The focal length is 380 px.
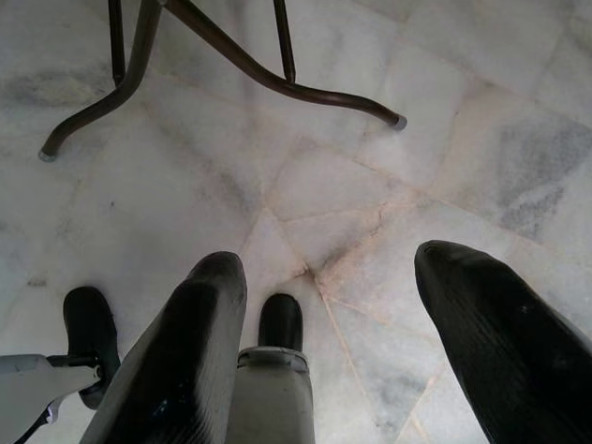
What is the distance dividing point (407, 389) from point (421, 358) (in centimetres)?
5.5

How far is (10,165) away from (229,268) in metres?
0.77

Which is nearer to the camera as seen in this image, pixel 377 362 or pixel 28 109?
pixel 377 362

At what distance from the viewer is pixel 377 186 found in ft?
2.21

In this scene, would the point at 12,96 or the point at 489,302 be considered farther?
the point at 12,96

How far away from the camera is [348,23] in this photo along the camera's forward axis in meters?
0.72

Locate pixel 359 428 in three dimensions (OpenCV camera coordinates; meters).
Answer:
(0.103, 0.336, 0.615)

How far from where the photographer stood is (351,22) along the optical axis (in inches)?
28.40

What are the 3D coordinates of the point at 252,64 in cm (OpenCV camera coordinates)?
(-5.5, -19.9, 47.5)

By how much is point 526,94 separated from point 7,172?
0.97 meters

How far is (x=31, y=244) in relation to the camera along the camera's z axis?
2.140ft

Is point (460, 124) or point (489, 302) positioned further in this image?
point (460, 124)

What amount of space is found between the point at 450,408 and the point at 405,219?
320 mm

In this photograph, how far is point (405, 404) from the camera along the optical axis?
62.1 centimetres

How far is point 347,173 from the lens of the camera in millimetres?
677

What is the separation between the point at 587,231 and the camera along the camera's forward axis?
2.208 ft

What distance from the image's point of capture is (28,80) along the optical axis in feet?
2.28

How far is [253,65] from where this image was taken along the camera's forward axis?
0.48 metres

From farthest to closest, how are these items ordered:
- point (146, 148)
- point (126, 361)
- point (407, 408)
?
point (146, 148) > point (407, 408) > point (126, 361)

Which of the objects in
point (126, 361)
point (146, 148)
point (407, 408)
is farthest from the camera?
point (146, 148)

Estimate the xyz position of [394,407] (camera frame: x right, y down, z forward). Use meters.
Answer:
(0.162, 0.305, 0.620)

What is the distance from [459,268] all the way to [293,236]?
0.58 m

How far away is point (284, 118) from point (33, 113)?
458 mm
